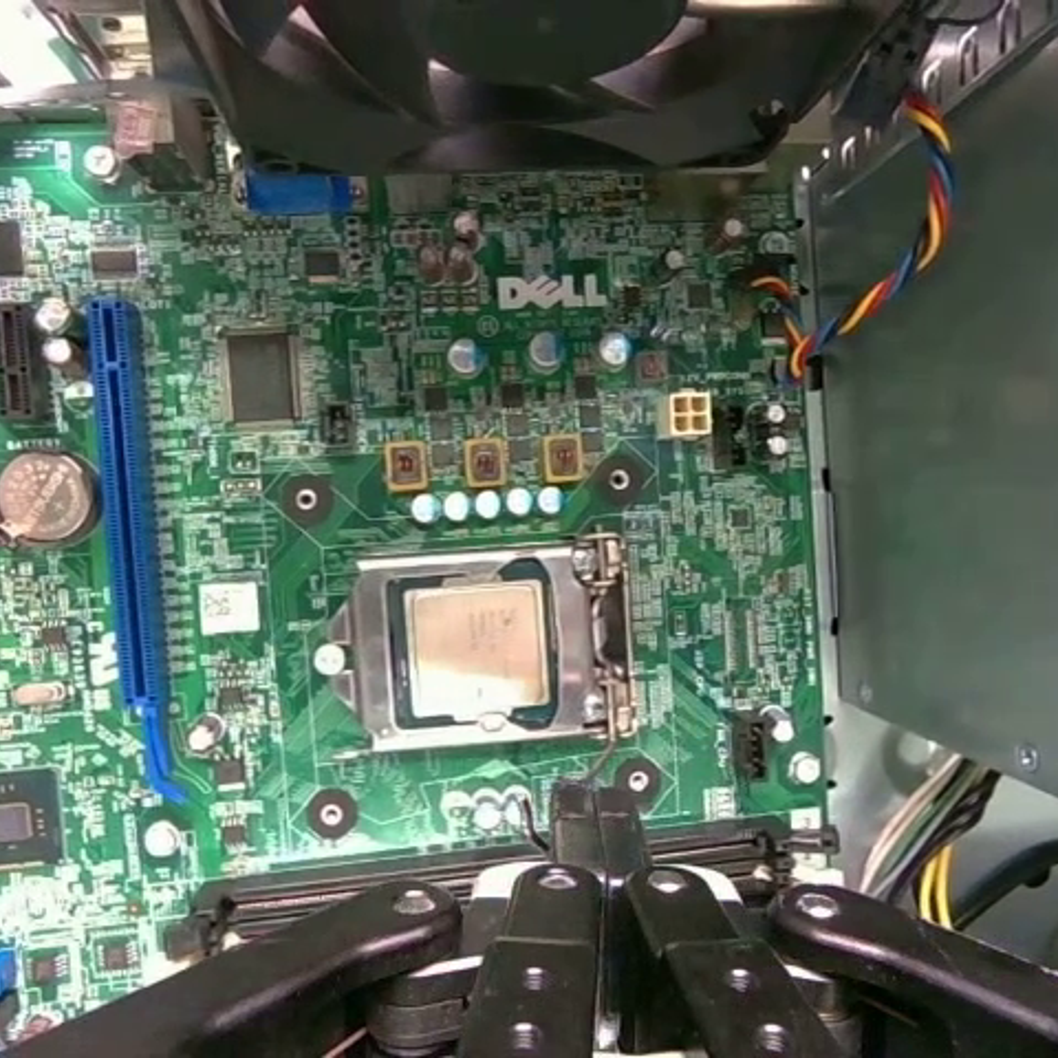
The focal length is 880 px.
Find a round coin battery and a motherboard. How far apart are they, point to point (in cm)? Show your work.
Round coin battery: at (38, 497), depth ≈ 19.3 cm
Motherboard: at (250, 309), depth ≈ 20.4 cm
Gap in the image plane ≈ 6.2 cm
Depth gap = 20.4 - 19.3 = 1.1 cm
Straight-line distance = √(gap in the image plane² + depth gap²) = √(6.2² + 1.1²) = 6.3 cm
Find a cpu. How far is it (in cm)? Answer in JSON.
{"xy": [479, 653], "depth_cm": 20.7}
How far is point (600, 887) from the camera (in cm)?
11.3
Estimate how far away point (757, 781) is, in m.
0.214
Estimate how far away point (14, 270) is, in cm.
19.6
